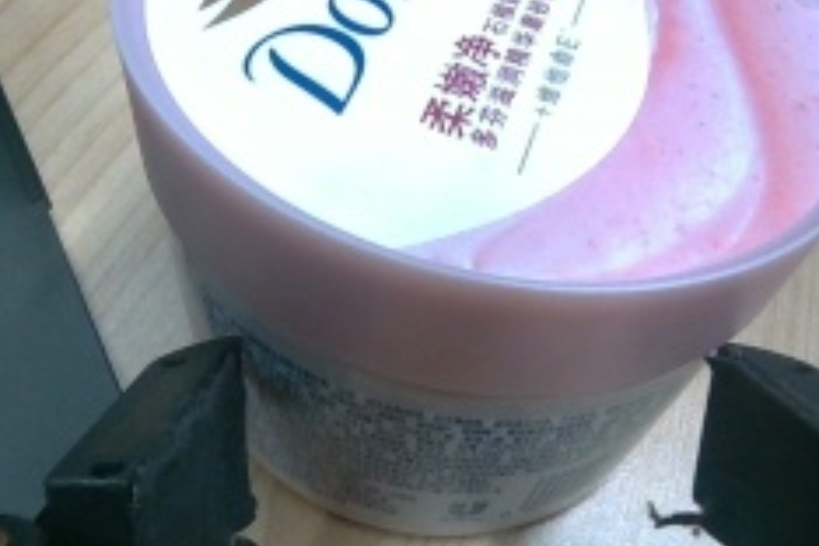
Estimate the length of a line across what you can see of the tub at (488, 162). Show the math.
True size ≈ 6.1 cm
Opposite edges: (183, 243), (813, 243)
Apparent size = 813 - 183 = 630 px
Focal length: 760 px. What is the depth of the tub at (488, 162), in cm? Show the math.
Distance from the camera = focal length × true size / apparent size = 760 × 6.1 / 630 = 7.4 cm
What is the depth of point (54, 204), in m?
0.16
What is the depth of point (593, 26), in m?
0.08
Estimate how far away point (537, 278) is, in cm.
6.5
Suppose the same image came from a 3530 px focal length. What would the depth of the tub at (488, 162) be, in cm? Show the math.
Distance from the camera = focal length × true size / apparent size = 3530 × 6.1 / 630 = 34.2 cm
